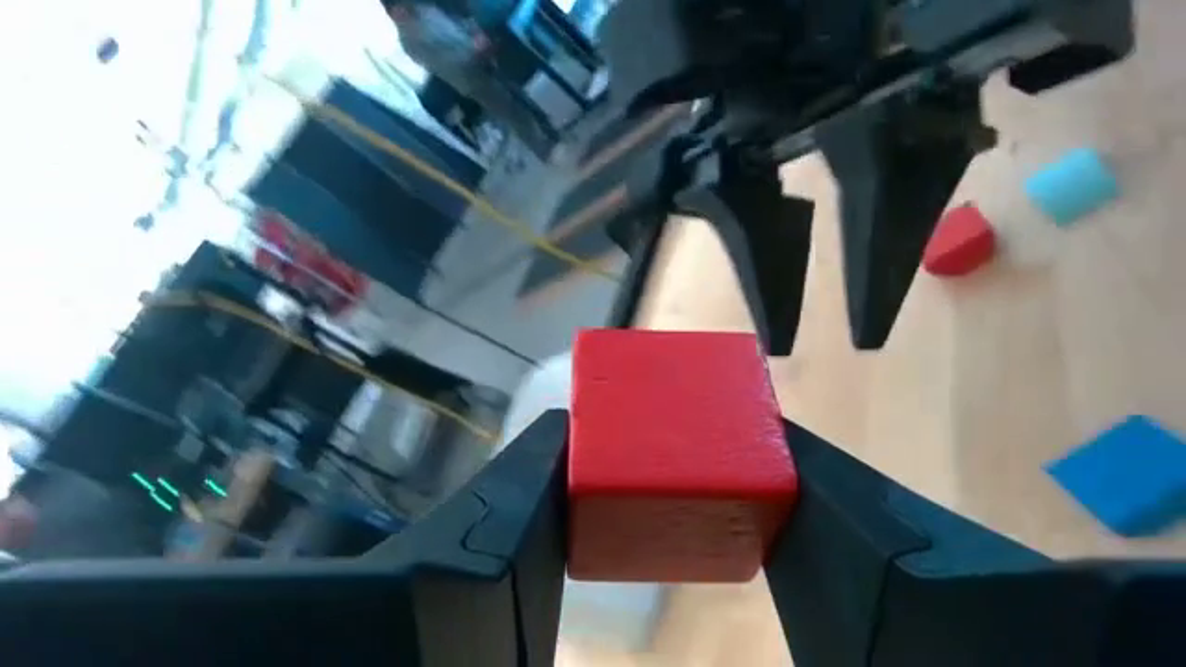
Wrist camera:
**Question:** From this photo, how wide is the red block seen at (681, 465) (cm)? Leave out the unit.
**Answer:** 3.1

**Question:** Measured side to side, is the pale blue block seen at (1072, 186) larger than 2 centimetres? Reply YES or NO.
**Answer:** YES

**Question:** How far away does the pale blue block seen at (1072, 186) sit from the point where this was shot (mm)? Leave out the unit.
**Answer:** 303

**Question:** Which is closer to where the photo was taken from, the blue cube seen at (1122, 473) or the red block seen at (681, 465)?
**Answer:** red block

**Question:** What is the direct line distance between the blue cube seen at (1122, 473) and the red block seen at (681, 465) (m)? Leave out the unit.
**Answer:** 0.230

